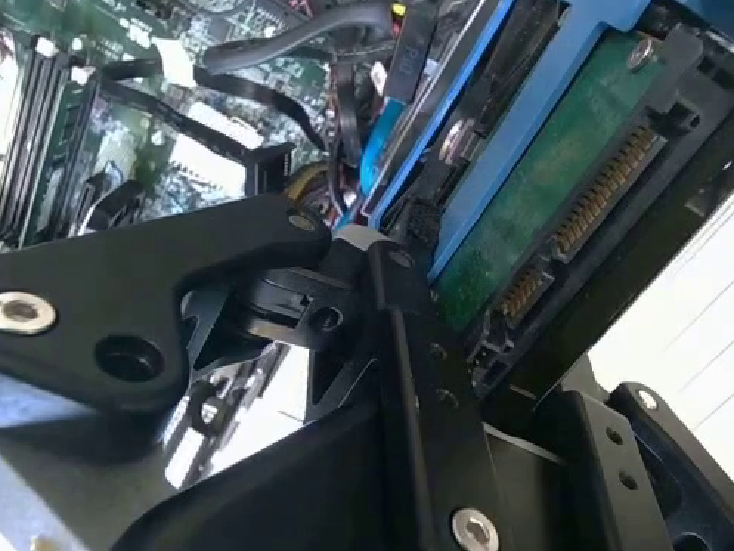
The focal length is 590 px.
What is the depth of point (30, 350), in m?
0.060
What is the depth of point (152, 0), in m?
0.315
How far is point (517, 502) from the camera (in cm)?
8.1
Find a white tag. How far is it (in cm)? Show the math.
Location: (177, 64)
Endpoints: (169, 41), (183, 86)
Apparent size = √((183 − 169)² + (86 − 41)²) = 47 px
Physical size ≈ 1.8 cm
Distance = focal length × physical size ÷ apparent size = 590 × 1.8 ÷ 47 = 22.6 cm
